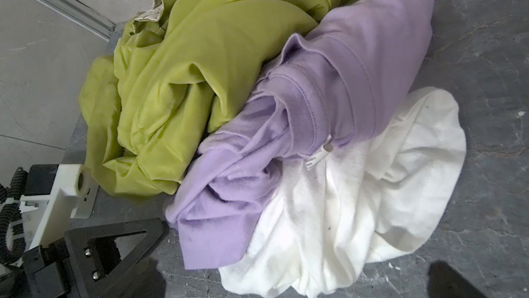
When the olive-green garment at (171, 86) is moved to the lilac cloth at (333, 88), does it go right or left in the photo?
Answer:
right
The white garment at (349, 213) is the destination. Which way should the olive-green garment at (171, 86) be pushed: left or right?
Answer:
right
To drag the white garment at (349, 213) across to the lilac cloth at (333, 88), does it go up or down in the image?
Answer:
up
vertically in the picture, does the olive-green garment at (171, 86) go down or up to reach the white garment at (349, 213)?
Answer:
down
